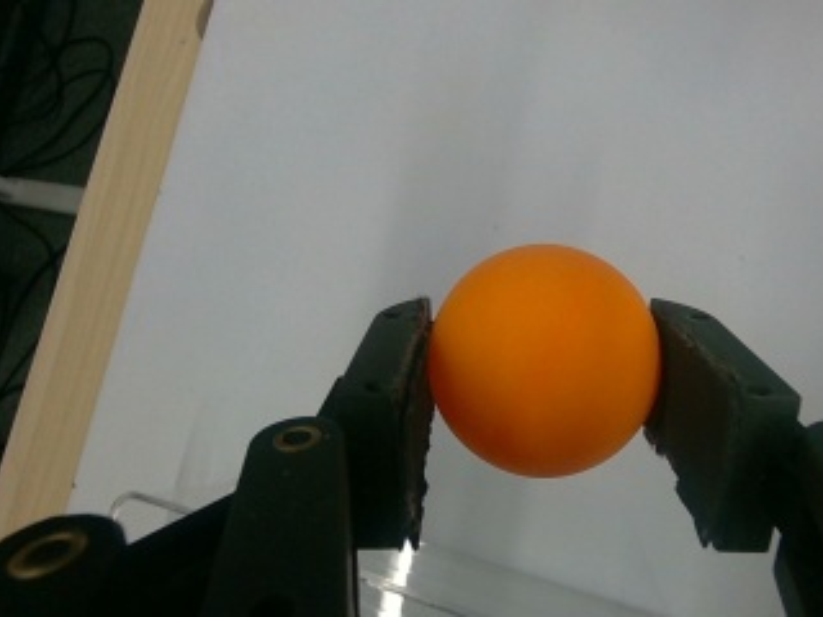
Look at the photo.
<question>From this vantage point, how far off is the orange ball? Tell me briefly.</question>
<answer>The camera is 2.9 inches from the orange ball.</answer>
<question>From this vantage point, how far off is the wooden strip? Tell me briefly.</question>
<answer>The camera is 15.3 inches from the wooden strip.</answer>
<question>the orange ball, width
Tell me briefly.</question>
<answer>Roughly 1.3 inches.</answer>
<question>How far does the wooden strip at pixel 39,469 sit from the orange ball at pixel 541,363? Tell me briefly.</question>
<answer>I'd say 18.2 inches.</answer>
